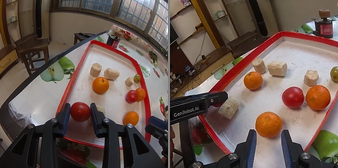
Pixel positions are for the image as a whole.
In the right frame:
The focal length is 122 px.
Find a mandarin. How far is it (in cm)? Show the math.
Location: (268, 124)
Endpoints: (255, 122), (282, 127)
Apparent size = sqrt((282 - 255)^2 + (127 - 122)^2) = 27 px
Physical size: about 3.5 cm
Distance from the camera = focal length * physical size / apparent size = 122 * 3.5 / 27 = 15.8 cm
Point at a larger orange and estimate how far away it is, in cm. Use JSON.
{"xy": [318, 97], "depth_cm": 15.2}
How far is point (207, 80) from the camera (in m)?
0.29
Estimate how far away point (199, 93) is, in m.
0.27
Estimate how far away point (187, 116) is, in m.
0.11
